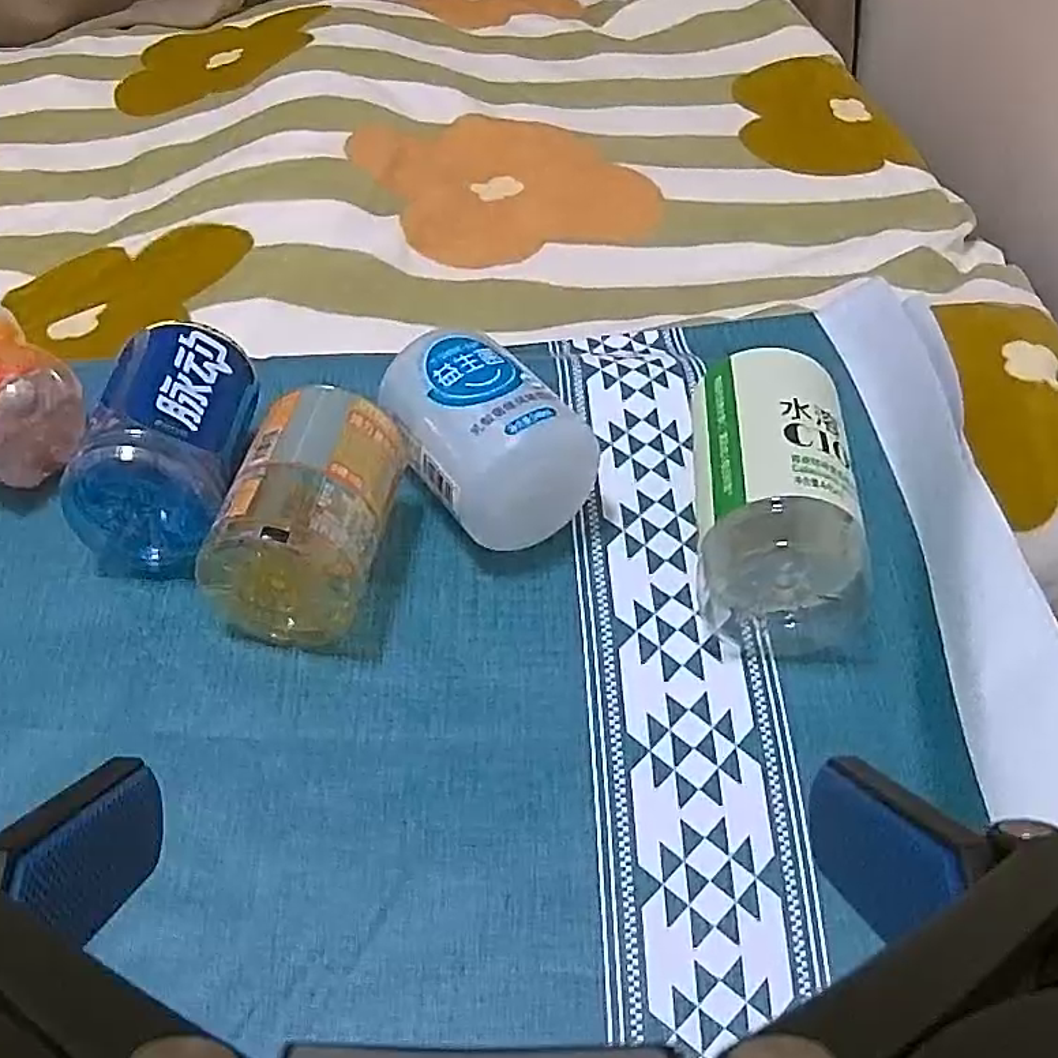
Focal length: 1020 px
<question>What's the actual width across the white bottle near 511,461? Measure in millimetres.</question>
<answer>57 mm</answer>
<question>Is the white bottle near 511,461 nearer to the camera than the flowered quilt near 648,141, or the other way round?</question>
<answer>the white bottle</answer>
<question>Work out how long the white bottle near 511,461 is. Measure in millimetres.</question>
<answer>91 mm</answer>
